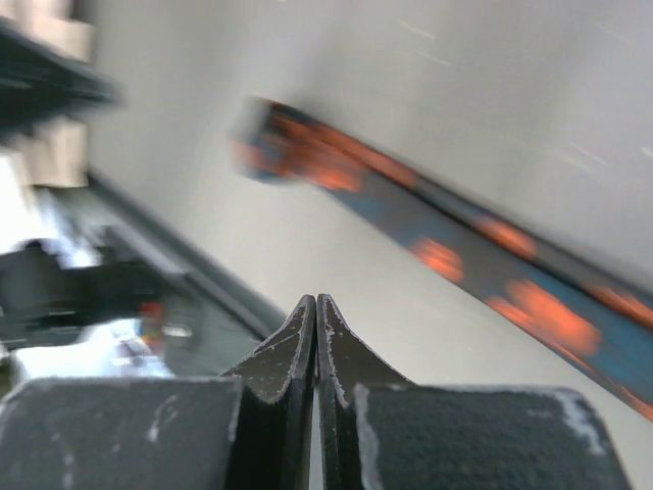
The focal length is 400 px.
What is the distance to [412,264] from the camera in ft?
0.857

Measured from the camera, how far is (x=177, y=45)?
376mm

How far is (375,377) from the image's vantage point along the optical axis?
76mm

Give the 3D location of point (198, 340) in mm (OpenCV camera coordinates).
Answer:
(-129, 93, 403)

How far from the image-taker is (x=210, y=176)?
14.53 inches

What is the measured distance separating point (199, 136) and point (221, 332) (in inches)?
7.33

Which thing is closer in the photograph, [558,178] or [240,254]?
[558,178]

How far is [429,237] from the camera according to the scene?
0.783 ft

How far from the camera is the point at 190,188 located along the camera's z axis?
389 mm

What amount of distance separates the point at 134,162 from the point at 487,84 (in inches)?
14.81

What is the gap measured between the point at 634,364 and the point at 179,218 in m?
0.378

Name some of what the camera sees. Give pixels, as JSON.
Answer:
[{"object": "tie", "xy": [449, 245]}]

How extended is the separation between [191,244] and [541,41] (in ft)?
1.084

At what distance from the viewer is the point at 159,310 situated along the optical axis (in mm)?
433

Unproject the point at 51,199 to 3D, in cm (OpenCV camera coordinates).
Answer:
(-40.1, -7.1, 57.6)

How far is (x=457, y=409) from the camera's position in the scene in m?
0.032

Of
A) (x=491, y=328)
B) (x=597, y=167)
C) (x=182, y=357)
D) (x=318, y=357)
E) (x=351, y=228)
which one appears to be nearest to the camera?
(x=318, y=357)
